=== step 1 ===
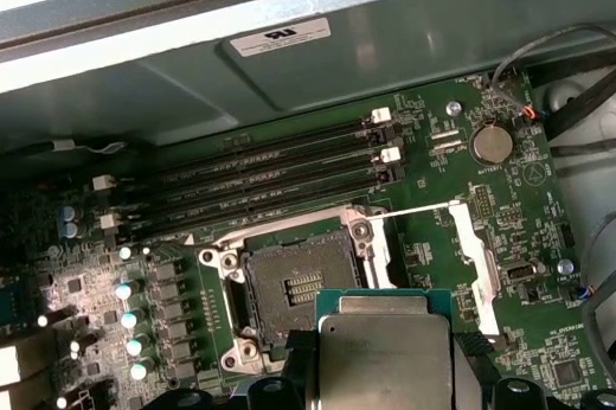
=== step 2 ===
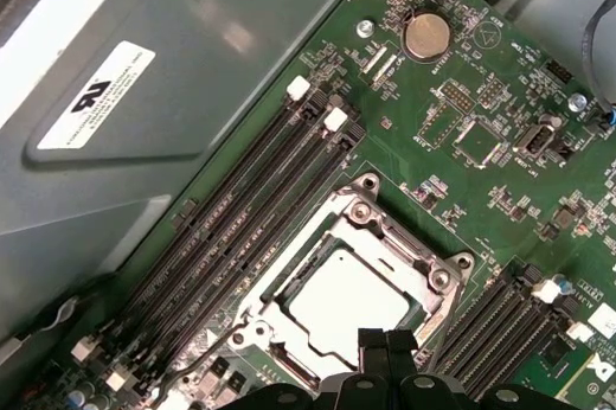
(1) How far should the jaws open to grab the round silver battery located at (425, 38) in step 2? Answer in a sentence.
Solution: The breadth of the round silver battery located at (425, 38) in step 2 is about 20 mm.
